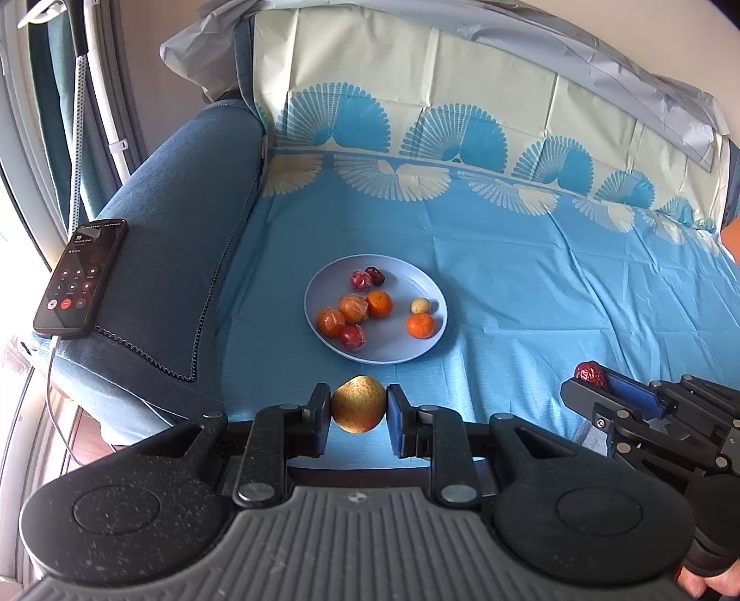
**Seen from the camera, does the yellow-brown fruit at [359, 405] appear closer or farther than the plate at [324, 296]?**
closer

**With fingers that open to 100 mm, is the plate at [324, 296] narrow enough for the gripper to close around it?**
no

